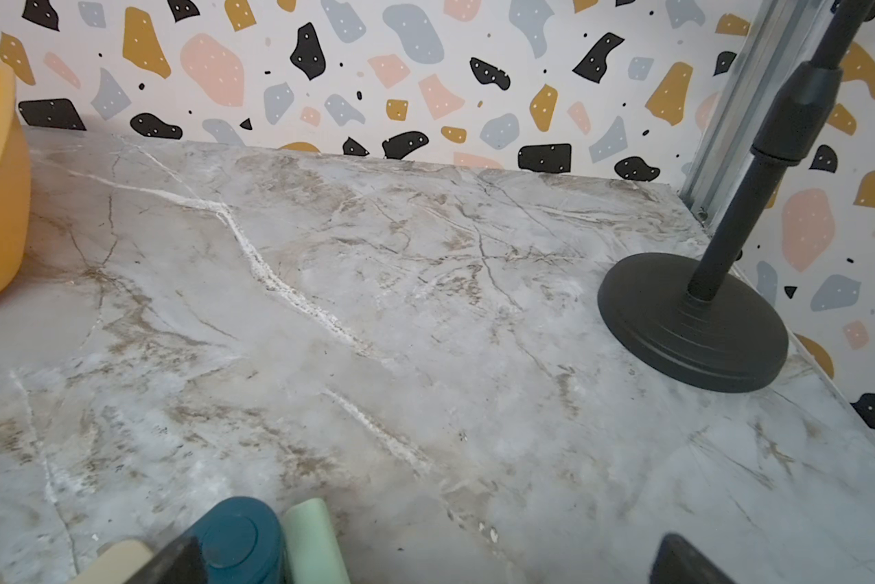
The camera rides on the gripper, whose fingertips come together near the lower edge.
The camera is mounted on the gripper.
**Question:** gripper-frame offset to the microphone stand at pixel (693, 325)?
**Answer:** 15.8 cm to the right, then 5.1 cm down, then 18.3 cm forward

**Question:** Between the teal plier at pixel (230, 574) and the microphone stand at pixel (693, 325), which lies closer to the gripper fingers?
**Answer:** teal plier

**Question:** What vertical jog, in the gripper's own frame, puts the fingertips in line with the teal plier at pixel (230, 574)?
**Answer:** 4.3 cm down

